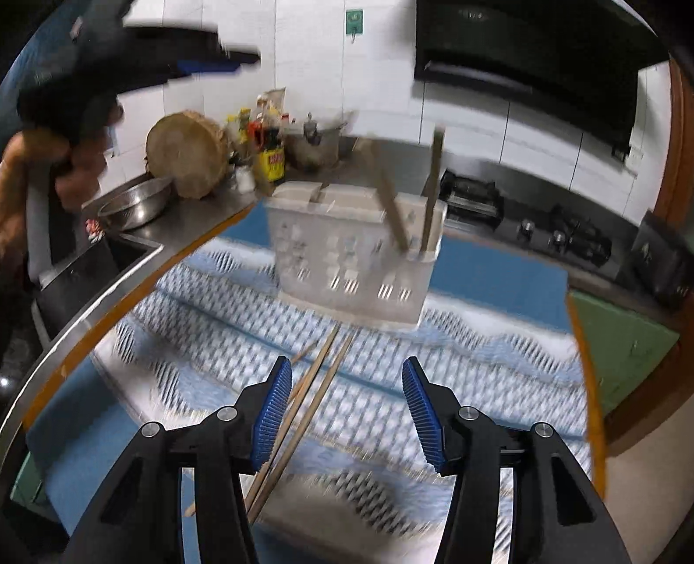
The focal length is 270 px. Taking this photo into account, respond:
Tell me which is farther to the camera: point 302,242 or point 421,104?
point 421,104

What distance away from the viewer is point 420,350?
0.972 ft

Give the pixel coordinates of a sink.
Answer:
(83,278)

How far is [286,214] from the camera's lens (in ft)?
0.900

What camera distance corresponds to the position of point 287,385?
0.109 meters

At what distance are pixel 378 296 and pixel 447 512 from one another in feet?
0.780

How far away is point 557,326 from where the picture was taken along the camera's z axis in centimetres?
31.9

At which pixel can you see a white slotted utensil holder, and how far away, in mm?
(355, 264), 285 mm

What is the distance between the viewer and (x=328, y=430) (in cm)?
22.6

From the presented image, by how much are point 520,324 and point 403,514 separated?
0.294 m

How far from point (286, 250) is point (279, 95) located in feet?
3.411

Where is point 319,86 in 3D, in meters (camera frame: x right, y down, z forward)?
(-0.114, -0.827, 0.920)

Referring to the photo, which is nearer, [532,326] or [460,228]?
[532,326]

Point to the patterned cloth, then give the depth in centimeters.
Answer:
(455, 374), 26.9 centimeters

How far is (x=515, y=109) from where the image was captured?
69.9 centimetres

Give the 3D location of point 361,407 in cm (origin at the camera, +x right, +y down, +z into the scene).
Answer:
(1.5, 12.3, 24.5)

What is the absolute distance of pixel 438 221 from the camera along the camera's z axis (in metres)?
0.274

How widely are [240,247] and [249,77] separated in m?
0.850

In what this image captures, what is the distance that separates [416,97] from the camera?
82.9 cm

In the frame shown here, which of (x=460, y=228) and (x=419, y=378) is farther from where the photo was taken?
(x=460, y=228)
